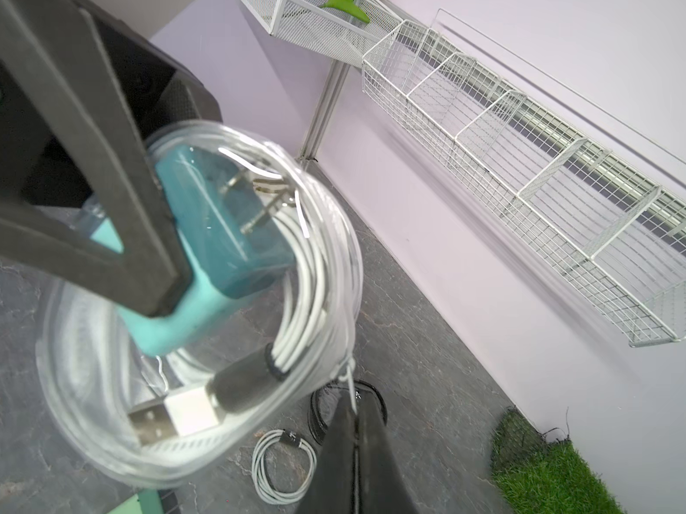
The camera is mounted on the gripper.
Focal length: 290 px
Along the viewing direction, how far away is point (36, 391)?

30.2 cm

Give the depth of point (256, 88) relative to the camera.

64.8 cm

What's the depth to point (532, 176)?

47.7 cm

